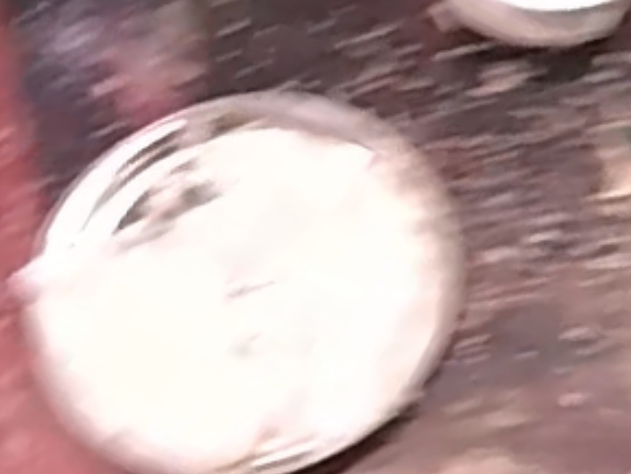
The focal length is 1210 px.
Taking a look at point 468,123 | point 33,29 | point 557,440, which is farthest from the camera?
point 33,29

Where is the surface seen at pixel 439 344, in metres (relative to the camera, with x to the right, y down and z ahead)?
(0.038, 0.033, 0.372)

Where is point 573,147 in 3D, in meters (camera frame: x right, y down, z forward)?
(0.087, -0.030, 0.404)

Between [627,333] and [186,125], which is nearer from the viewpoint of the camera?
[627,333]

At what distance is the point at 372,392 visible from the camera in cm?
36.7

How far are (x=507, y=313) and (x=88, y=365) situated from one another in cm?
12.9

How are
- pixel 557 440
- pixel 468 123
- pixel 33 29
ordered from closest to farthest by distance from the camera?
pixel 557 440 < pixel 468 123 < pixel 33 29

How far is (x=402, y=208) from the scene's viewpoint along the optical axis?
0.398 metres

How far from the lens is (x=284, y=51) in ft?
1.434

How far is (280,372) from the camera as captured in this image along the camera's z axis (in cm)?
37.3

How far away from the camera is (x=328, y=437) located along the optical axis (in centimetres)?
36.5

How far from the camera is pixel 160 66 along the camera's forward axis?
441mm

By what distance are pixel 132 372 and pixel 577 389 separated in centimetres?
13.5

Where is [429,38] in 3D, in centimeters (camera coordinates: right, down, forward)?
(4.1, -7.1, 43.4)

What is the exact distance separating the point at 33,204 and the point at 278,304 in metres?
0.097

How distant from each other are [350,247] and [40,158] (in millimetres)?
116

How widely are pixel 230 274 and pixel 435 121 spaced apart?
0.294ft

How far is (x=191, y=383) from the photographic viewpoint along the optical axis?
0.371m

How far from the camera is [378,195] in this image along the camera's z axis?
402 mm

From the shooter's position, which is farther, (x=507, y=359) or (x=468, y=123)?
(x=468, y=123)

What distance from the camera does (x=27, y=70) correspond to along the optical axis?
1.469 feet

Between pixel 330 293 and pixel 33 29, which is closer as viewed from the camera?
pixel 330 293

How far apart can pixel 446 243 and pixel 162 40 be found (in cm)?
13.4
